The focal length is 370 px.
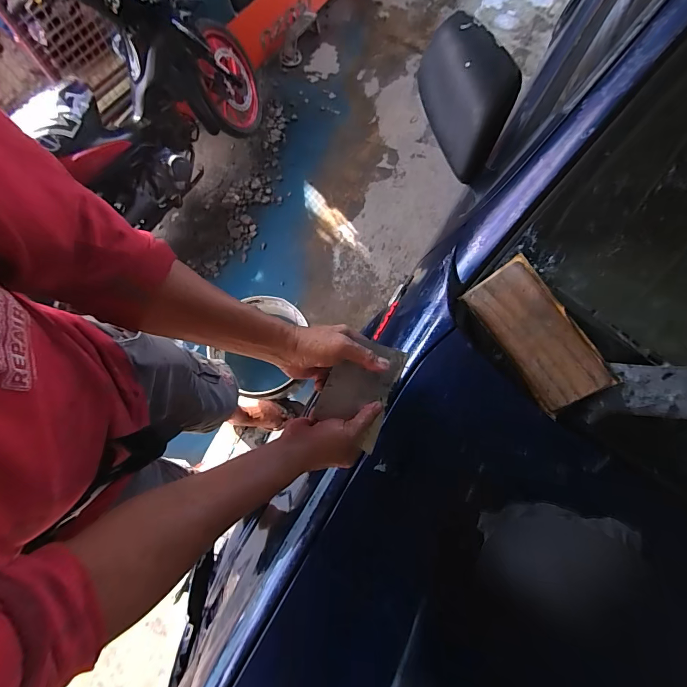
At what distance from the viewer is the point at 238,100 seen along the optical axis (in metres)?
2.184

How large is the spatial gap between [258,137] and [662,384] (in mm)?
2510

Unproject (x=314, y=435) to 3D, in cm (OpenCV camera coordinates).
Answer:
(-3.4, 11.0, 43.8)

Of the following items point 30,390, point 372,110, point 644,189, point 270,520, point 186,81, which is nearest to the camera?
point 30,390

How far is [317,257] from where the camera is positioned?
2.120 meters

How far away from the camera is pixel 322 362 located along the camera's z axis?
0.449 m

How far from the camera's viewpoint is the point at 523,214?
561mm

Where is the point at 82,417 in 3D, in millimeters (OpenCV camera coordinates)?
(-250, 71, 350)

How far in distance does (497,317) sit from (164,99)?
2043 mm

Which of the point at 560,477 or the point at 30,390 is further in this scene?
the point at 560,477

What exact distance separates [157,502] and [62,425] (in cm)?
11.0

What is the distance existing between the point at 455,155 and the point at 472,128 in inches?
1.87

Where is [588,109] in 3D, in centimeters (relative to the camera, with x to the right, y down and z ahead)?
(34.9, -33.5, 52.2)

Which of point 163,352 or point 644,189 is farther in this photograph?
point 163,352

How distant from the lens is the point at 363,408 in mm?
482

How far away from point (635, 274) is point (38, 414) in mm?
732

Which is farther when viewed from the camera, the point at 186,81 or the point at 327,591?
the point at 186,81

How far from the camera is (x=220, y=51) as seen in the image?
2.085 m

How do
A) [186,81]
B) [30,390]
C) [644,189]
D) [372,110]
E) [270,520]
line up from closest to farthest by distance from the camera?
1. [30,390]
2. [644,189]
3. [270,520]
4. [186,81]
5. [372,110]

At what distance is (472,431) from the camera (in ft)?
1.756

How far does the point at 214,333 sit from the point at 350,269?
1.733 m

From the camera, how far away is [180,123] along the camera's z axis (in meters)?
1.923

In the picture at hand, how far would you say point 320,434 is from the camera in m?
0.439
